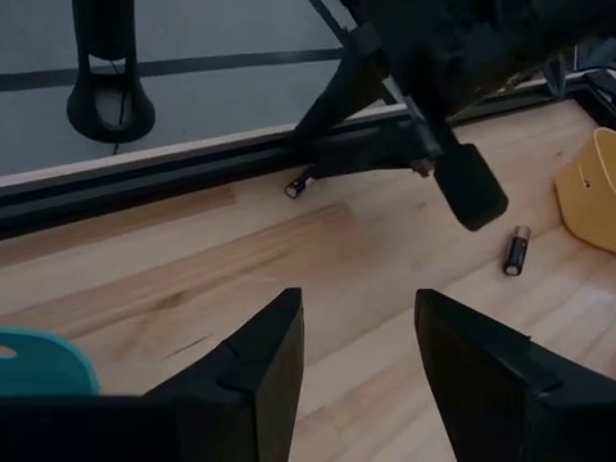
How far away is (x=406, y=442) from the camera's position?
0.771 feet

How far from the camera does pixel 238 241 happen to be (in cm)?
26.8

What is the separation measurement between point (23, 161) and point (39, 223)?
1129 millimetres

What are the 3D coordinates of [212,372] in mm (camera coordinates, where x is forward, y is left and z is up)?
(64, 15, -22)

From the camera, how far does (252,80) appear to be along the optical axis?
1607 millimetres

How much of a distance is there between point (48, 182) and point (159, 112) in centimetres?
126.3

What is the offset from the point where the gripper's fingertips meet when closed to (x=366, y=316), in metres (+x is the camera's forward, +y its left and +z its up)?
(0.160, -0.025, -0.035)

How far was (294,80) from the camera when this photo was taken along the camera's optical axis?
66.50 inches

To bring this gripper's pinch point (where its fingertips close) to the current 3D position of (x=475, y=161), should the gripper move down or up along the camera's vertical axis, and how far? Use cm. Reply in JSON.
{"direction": "up", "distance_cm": 5.8}

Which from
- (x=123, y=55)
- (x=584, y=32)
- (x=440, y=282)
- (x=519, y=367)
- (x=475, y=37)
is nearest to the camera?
(x=519, y=367)

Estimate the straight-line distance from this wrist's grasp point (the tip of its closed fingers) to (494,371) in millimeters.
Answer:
46

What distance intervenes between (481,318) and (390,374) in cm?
18.4

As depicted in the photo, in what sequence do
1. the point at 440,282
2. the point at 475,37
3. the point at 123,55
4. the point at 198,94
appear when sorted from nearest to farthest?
1. the point at 475,37
2. the point at 440,282
3. the point at 123,55
4. the point at 198,94

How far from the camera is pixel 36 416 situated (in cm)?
3.5

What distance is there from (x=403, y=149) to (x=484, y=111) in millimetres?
237

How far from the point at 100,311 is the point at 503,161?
37.2 cm

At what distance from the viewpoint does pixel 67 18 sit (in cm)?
147.4

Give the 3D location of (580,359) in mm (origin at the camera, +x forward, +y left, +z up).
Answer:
(306, -207, -98)

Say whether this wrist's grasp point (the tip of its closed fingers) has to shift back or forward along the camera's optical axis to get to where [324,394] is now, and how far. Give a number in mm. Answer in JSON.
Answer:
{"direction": "forward", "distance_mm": 126}

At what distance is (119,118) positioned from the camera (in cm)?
127.1

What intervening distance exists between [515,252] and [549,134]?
21.0 cm

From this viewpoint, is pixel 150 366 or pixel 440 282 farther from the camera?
pixel 440 282

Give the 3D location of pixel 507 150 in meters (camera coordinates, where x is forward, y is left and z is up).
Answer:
(0.416, -0.203, 0.082)

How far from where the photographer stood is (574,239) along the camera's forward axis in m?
0.38

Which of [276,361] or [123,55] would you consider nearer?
[276,361]

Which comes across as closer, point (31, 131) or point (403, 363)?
point (403, 363)

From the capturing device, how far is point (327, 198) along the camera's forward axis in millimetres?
310
